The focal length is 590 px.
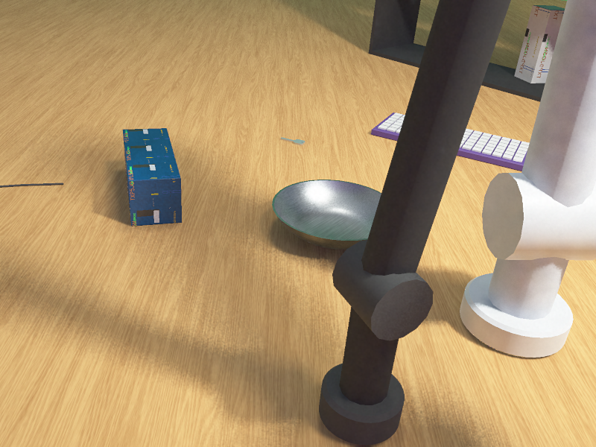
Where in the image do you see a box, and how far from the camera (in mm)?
[152,177], 779 mm

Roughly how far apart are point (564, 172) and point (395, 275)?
0.740ft

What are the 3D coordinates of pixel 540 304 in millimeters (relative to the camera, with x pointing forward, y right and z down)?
(619, 256, 85)

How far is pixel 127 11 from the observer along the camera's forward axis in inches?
82.52

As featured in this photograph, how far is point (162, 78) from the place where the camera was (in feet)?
4.639

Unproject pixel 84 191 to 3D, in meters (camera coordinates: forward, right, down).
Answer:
(0.880, -0.320, -0.049)

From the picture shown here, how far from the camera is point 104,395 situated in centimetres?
53.6

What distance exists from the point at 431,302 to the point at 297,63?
50.81 inches

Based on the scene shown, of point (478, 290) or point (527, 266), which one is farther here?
point (478, 290)

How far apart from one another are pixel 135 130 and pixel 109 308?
0.370 m

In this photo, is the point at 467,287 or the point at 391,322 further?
the point at 467,287

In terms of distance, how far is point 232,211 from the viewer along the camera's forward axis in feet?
2.816

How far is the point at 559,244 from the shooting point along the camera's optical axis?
1.873ft

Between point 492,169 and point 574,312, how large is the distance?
42.5 cm

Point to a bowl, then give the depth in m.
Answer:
[327,211], 0.870 m

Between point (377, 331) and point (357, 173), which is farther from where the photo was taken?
point (357, 173)

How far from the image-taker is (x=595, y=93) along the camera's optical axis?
20.21 inches

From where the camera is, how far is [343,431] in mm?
503

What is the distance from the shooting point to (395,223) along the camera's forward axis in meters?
0.424
